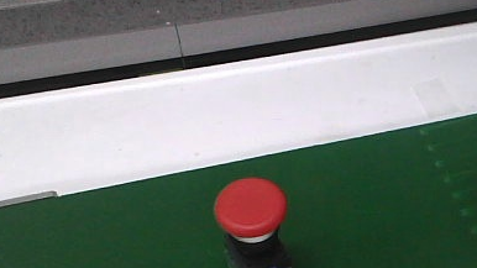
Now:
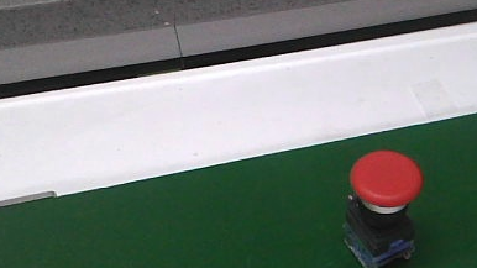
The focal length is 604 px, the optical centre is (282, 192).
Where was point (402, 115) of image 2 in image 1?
[403, 115]
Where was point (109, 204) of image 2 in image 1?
[110, 204]
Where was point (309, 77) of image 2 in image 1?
[310, 77]
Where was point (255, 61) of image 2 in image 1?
[255, 60]
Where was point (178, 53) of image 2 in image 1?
[179, 53]
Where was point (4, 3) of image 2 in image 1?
[5, 2]
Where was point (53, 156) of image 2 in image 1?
[54, 155]
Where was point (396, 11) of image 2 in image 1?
[397, 11]
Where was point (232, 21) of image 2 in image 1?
[233, 21]
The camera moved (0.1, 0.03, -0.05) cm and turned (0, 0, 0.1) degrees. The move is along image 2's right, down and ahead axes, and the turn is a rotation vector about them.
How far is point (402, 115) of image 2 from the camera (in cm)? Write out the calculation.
In image 1: (403, 115)
Lens distortion: small
Corrected for the turn = (403, 115) rotated by (0, 0, -0.1) degrees = (403, 115)
Shift in x = 403 − 402 = 1 px, too small to triangulate
Depth ≈ 54.7 cm
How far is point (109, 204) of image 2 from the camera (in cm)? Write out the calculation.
In image 1: (110, 204)
Lens distortion: small
Corrected for the turn = (110, 204) rotated by (0, 0, -0.1) degrees = (110, 204)
Shift in x = 110 − 109 = 1 px, too small to triangulate
Depth ≈ 41.3 cm
